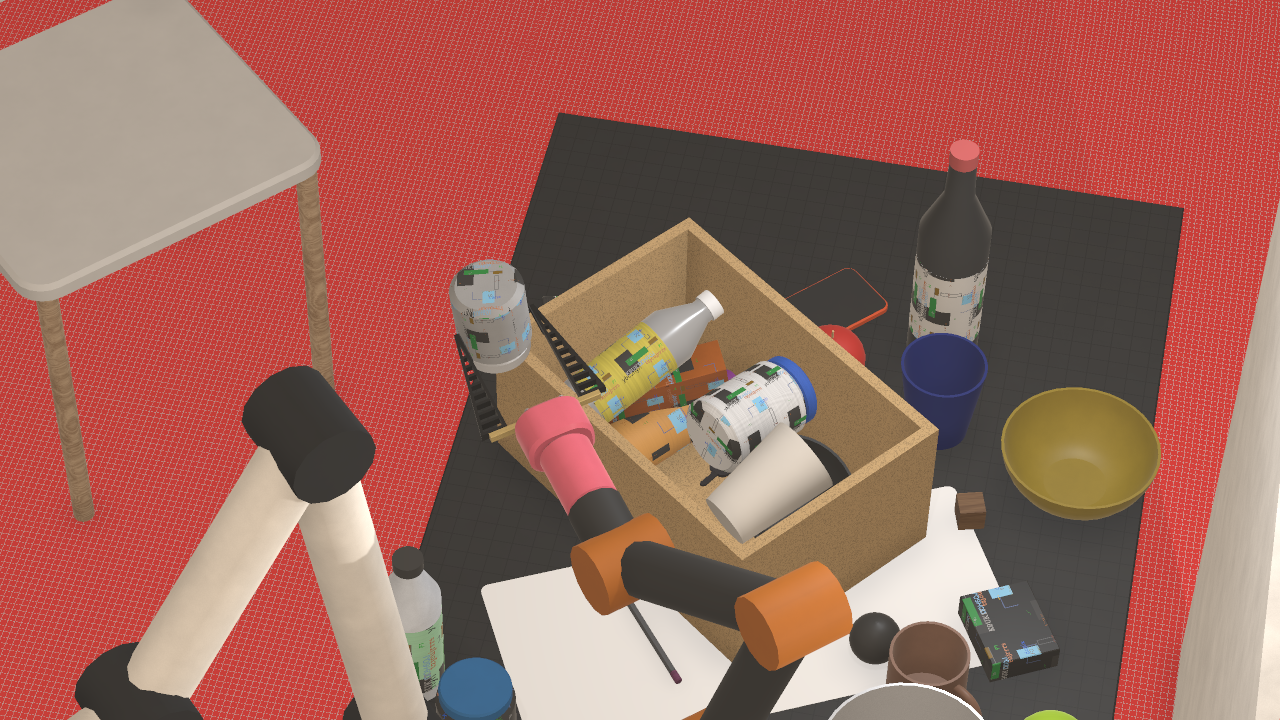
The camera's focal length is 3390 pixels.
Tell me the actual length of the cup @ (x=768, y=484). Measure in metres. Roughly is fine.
0.1 meters
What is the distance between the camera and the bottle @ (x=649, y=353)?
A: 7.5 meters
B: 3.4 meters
B: 3.4 meters
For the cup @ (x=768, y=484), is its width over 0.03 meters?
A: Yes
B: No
A: Yes
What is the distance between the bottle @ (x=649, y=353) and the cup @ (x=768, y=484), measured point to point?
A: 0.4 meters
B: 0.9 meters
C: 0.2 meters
C: 0.2 meters
